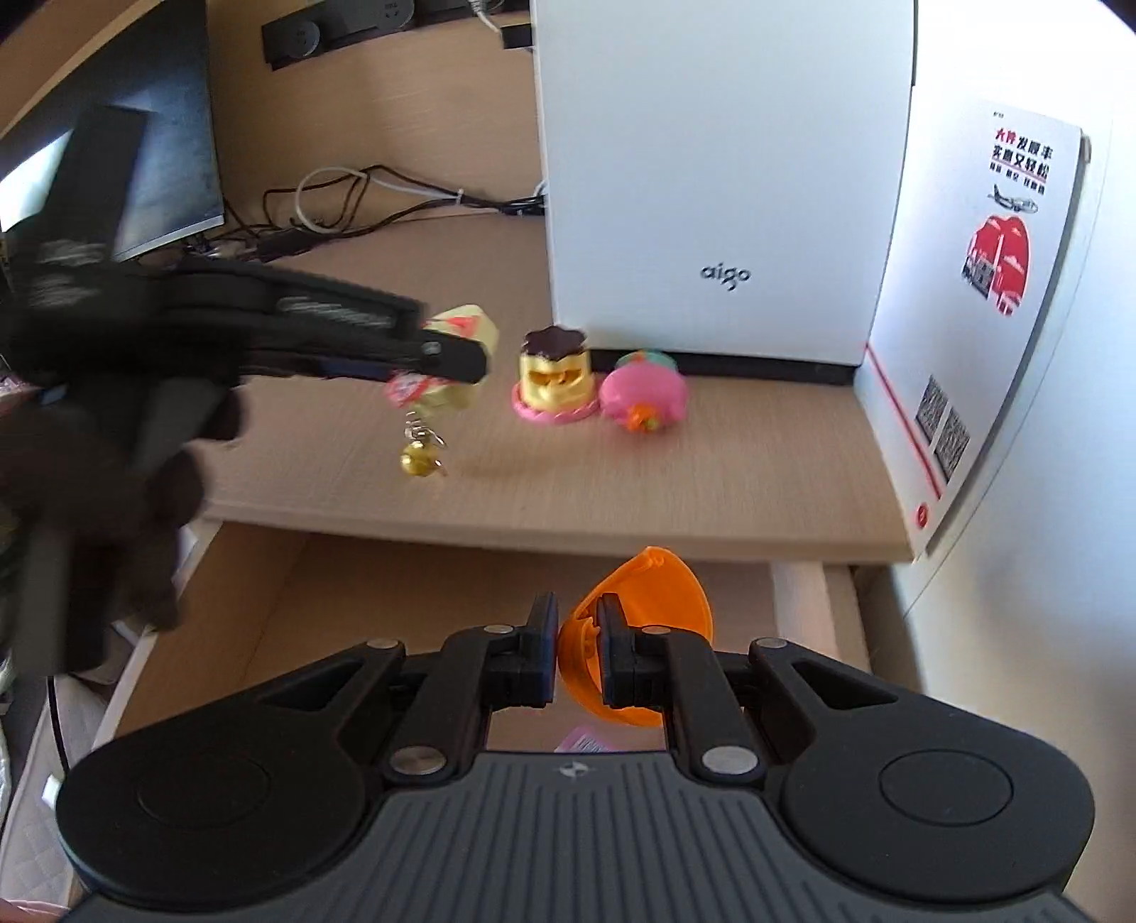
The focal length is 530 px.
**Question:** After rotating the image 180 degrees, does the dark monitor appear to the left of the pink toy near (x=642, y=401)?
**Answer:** No

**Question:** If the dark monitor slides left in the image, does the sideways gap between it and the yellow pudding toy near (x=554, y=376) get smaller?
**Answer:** No

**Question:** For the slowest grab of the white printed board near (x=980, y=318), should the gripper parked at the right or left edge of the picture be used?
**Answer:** Left

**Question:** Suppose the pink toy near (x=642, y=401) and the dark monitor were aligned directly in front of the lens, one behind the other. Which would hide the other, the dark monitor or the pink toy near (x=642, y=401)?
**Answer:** The pink toy

